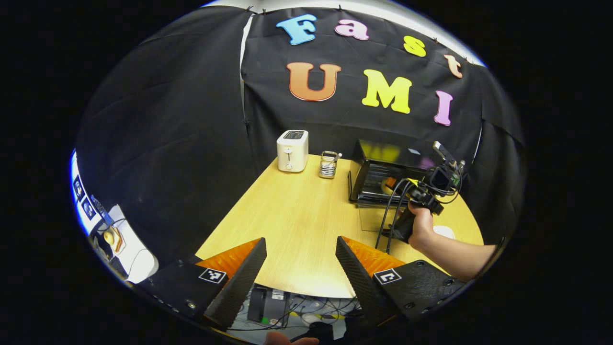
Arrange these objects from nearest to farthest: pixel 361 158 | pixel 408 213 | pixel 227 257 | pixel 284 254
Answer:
1. pixel 227 257
2. pixel 408 213
3. pixel 284 254
4. pixel 361 158

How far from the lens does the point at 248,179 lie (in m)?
0.988

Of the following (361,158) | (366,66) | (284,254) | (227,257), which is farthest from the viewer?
(366,66)

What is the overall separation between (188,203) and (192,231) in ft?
0.629

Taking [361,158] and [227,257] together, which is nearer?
[227,257]

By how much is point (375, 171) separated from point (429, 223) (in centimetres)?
28.5

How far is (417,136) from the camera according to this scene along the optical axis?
765mm

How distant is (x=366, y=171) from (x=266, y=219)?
1.128 ft

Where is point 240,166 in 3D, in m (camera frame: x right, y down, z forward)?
(-0.407, -0.073, 0.882)

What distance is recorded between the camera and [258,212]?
456 millimetres

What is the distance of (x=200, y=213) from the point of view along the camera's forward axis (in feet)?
2.187

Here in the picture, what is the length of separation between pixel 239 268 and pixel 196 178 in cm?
72.5

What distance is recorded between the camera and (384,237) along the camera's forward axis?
379 millimetres

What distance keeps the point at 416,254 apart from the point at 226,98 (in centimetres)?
107.7

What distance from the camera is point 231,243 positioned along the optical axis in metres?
0.343

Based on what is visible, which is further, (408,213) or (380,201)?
(380,201)

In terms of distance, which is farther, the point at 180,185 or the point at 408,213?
the point at 180,185

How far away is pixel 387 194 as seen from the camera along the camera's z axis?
48.7 cm

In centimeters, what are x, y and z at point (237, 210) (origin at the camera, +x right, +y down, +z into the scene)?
(-22.4, 12.6, 45.2)

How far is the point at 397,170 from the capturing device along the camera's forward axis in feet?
1.381

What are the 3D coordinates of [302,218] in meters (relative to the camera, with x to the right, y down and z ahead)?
(-0.010, 0.145, 0.451)

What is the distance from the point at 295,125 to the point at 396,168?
2.057 ft

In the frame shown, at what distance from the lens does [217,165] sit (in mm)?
719
